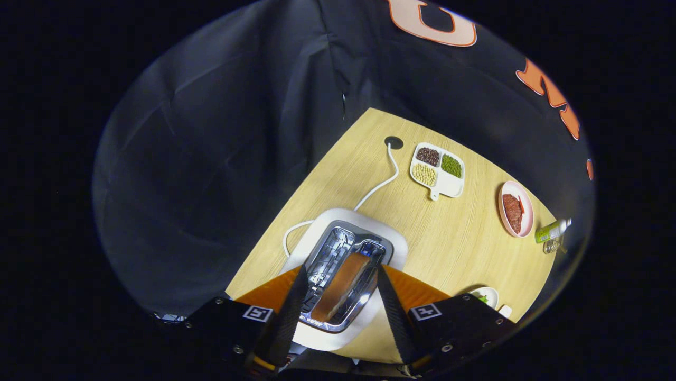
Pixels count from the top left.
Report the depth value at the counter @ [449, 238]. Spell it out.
thirty-three centimetres

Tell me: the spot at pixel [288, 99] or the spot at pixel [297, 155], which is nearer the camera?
the spot at pixel [288, 99]

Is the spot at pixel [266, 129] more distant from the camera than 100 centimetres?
no

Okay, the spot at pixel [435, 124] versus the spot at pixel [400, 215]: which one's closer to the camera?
the spot at pixel [400, 215]

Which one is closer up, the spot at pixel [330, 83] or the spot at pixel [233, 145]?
the spot at pixel [233, 145]

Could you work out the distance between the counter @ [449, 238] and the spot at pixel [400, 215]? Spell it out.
thirteen centimetres

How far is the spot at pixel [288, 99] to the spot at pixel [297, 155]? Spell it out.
thirty-two centimetres

